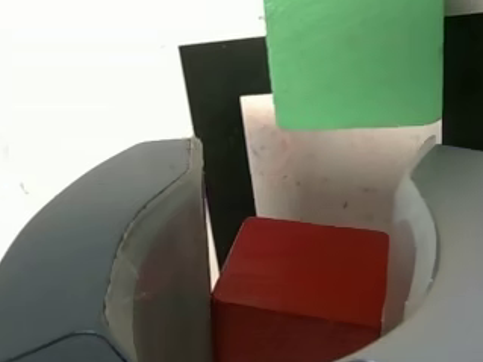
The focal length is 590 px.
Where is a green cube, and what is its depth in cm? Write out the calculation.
Pixel: (355, 23)
Endpoints: (267, 45), (442, 35)
Apparent size = sqrt((442 - 267)^2 + (45 - 35)^2) = 175 px
Actual size: about 4.0 cm
Distance = focal length * actual size / apparent size = 590 * 4.0 / 175 = 13.5 cm
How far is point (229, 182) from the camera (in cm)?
20.9
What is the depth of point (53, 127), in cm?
21.9
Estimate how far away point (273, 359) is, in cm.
13.6
